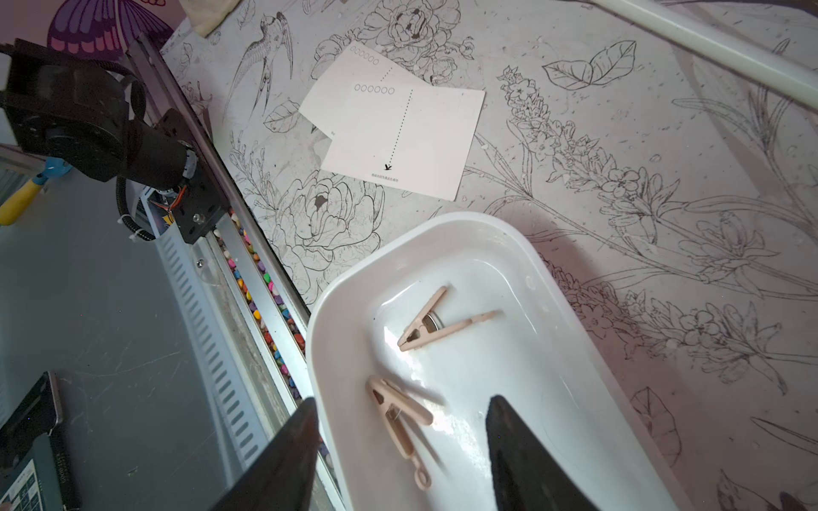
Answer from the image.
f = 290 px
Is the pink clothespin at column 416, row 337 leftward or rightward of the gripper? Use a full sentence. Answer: Relative to the gripper, the pink clothespin at column 416, row 337 is on the right.
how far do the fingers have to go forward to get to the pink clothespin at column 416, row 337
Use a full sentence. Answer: The approach-axis offset between the TCP and the pink clothespin at column 416, row 337 is 122 mm.
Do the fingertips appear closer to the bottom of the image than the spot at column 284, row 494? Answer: No.
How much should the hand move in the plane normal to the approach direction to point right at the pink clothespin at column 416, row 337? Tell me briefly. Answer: The gripper should go 10 mm right and 80 mm down.
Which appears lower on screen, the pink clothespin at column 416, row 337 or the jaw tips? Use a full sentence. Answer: The jaw tips are lower in the photo.
